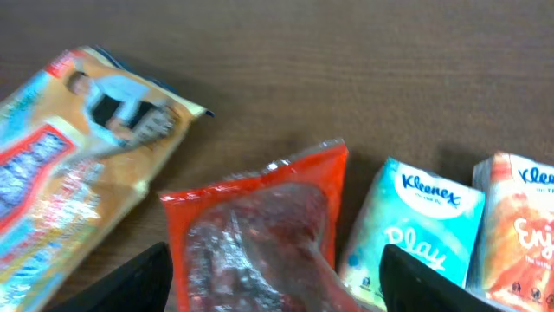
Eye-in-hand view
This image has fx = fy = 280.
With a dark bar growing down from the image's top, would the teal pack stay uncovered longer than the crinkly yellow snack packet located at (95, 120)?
Yes.
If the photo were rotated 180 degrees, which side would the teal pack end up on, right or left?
Left.
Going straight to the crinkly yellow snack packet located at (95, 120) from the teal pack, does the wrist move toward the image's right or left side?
Left.
